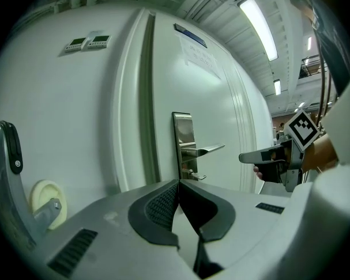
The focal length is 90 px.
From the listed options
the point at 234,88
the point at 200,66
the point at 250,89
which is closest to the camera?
the point at 200,66

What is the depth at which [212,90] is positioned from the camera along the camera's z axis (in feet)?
1.267

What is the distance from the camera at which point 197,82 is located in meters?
0.332

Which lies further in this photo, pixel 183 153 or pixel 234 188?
pixel 234 188

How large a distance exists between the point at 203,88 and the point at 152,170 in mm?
386

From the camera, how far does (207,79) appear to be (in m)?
0.376

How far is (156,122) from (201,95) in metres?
0.240

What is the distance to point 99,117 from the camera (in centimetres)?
18.4

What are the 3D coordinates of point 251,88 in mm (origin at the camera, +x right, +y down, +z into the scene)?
(1042, -689, 838)

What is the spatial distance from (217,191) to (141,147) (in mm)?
198

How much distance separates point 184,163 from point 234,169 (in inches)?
14.91

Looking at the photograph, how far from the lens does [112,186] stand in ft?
0.610

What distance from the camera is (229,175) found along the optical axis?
40.3 centimetres

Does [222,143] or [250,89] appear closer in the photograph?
[222,143]

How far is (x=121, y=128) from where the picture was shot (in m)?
0.199

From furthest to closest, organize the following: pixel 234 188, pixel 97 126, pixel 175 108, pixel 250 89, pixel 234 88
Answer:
pixel 250 89 > pixel 234 88 > pixel 234 188 > pixel 175 108 > pixel 97 126

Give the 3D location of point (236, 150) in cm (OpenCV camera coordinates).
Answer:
(37.2, 6.7, 46.0)

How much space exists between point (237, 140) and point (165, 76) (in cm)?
52.3

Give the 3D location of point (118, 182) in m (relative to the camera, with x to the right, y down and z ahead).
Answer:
(-0.143, 0.108, 0.188)

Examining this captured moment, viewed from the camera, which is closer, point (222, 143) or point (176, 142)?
point (176, 142)

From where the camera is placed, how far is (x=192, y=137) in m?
0.277

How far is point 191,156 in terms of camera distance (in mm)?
257

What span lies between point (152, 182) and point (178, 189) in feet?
0.502
